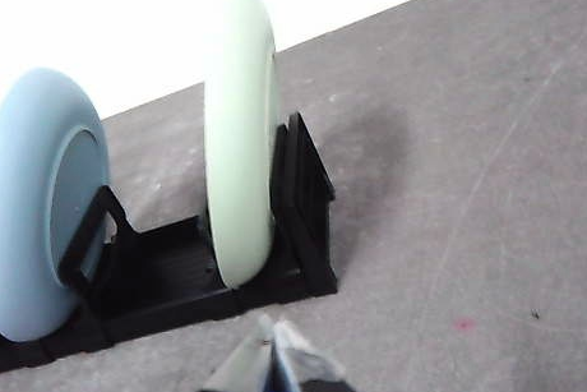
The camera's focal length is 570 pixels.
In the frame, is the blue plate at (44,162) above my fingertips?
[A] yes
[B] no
A
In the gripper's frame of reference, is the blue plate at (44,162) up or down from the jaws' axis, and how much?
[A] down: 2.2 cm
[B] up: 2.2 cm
A
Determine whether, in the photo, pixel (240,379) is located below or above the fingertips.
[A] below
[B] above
A
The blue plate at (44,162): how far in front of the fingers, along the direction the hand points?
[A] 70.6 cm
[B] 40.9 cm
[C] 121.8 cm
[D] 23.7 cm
D
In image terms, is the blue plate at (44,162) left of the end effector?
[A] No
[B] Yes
B
